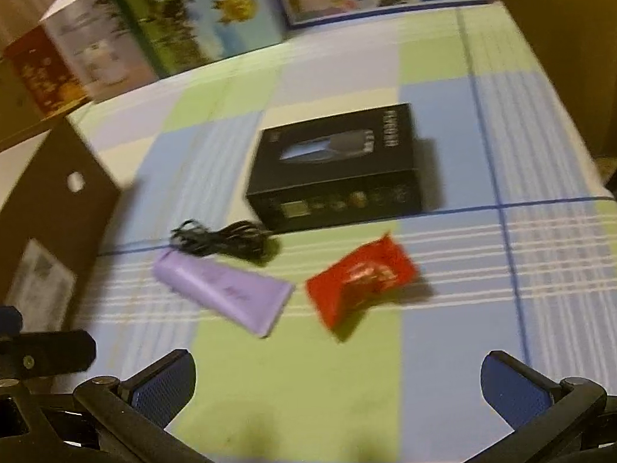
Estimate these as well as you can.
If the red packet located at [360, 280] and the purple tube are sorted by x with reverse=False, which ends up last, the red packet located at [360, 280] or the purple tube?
The red packet.
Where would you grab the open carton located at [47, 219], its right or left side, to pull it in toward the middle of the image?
Right.
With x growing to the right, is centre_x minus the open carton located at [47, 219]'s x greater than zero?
Yes.
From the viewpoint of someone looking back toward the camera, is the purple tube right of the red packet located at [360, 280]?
Yes.
